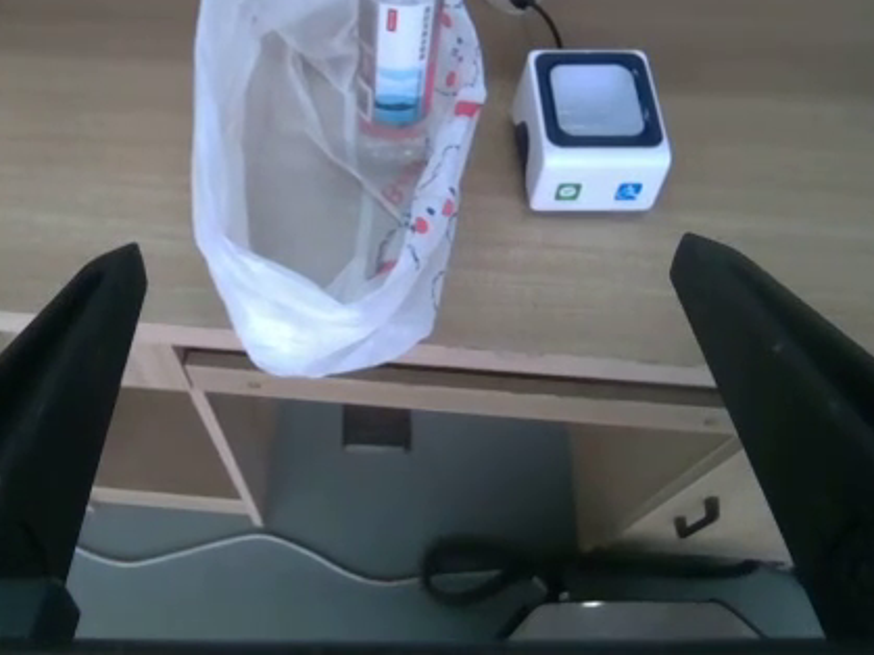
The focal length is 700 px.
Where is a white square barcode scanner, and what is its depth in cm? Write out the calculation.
Pixel: (589, 132)
Opposite edges: (592, 51), (592, 209)
Span in pixels = 209 - 51 = 158 px
Actual span ≈ 12.1 cm
Depth = focal length · actual span / span in pixels = 700 · 12.1 / 158 = 53.6 cm
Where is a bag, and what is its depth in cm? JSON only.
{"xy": [326, 220], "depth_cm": 51.7}
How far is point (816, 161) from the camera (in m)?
0.564
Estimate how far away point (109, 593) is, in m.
1.035
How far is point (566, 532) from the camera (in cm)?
108.2
